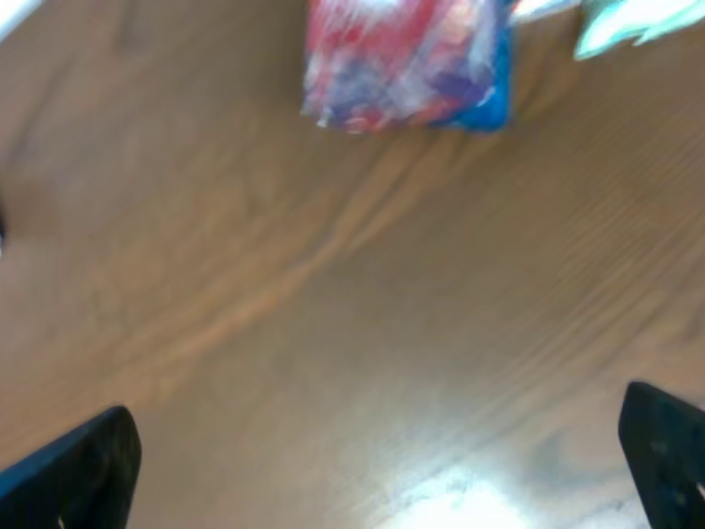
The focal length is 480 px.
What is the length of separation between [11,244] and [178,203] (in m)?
0.161

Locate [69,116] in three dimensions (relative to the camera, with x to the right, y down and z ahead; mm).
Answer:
(-241, -126, 410)

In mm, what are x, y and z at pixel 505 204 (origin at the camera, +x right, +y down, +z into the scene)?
(106, -41, 325)

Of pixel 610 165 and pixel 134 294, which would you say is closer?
pixel 610 165

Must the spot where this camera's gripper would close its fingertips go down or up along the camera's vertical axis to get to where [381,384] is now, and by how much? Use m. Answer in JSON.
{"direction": "down", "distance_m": 0.050}

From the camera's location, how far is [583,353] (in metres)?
0.309

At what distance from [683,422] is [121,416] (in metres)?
0.099

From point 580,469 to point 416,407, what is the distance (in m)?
0.113

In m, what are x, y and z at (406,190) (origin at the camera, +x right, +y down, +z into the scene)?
(0.039, -0.053, 0.342)

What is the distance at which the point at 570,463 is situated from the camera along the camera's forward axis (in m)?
0.307

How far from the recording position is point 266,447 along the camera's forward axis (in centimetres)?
35.3

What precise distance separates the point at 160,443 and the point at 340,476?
5.65 inches

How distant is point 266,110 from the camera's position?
0.370 m

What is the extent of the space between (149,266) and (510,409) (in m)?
0.292

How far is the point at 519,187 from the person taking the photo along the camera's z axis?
32.4 centimetres

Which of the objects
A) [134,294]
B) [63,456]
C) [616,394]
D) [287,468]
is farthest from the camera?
[134,294]

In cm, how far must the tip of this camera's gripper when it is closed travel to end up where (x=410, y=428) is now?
25.2

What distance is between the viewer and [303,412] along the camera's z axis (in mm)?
348

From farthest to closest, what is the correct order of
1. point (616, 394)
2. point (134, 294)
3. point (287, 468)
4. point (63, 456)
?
point (134, 294)
point (287, 468)
point (616, 394)
point (63, 456)

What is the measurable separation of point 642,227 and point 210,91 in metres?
0.332

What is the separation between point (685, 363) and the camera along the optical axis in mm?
295

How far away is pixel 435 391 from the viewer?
1.079 feet

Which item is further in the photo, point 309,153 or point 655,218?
point 309,153

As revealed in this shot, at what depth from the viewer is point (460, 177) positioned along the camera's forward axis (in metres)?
0.333

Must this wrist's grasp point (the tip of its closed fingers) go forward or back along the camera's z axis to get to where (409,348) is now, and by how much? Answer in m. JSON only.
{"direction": "forward", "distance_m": 0.239}

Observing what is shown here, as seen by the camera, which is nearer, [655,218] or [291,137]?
[655,218]

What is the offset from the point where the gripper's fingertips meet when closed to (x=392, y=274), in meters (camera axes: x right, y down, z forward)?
(0.027, -0.028, 0.245)
